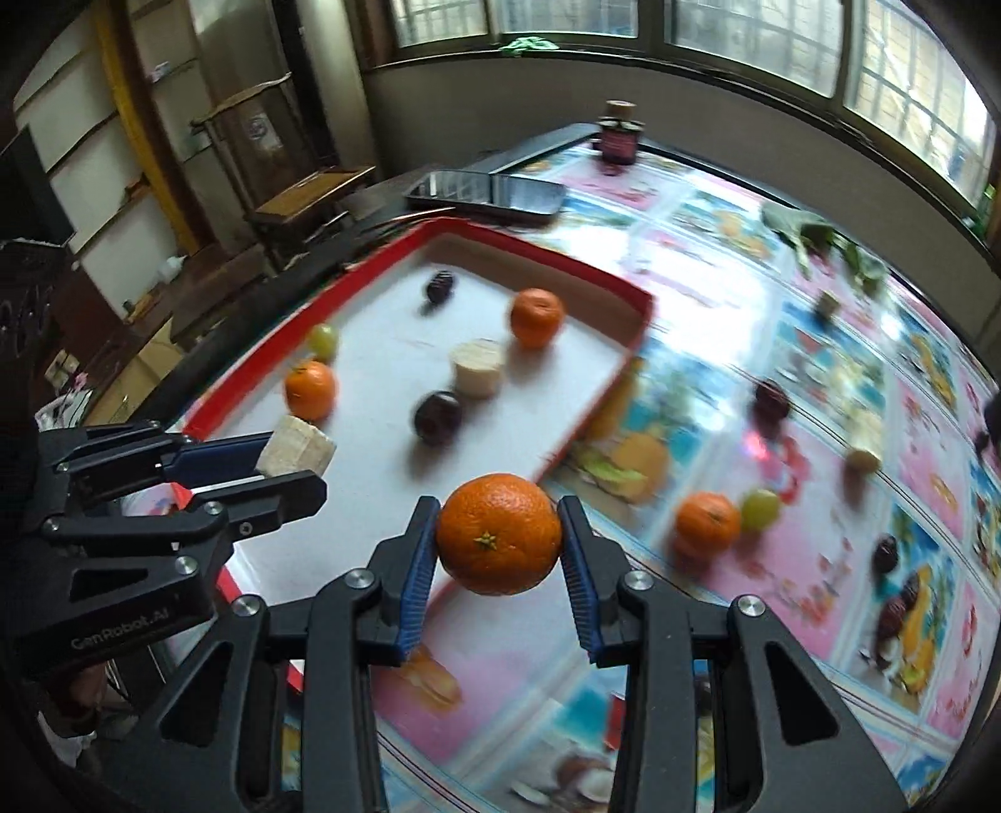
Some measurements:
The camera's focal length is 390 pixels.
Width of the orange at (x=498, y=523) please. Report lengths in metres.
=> Roughly 0.034 metres.
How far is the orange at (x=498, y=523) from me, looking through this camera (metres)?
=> Roughly 0.096 metres.
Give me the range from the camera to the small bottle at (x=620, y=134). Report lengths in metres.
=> Roughly 0.382 metres.
